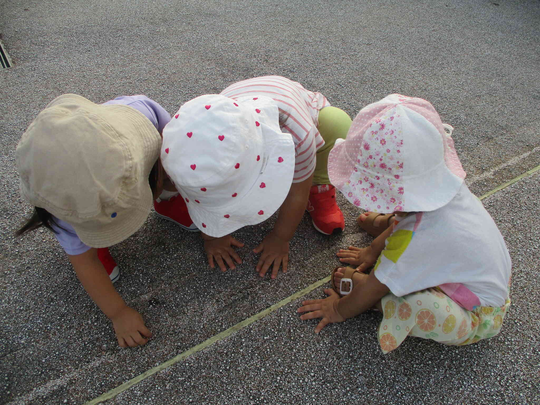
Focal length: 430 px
Find the depth of the point at 420,185. Give it in millimeters. Tell me briefly.
Answer:
Roughly 661 mm.
Could you estimate how far the white hat with pink hearts at 229,160 is from the camera? Give it in millimeters. Tell me briefly.
Answer:
I'd estimate 616 mm.
If you measured straight from the beige bucket hat at 89,167 to the orange new balance sneaker at 325,209 with a ruler, what would you get? Give it in millimeters. Tell me briefly.
Answer:
Looks like 508 mm.
From the camera's point of view, how much farther is the orange new balance sneaker at 325,209 than the child kneeling at 419,237? Give it in millimeters. Tell me briefly.
Answer:
Approximately 247 mm.
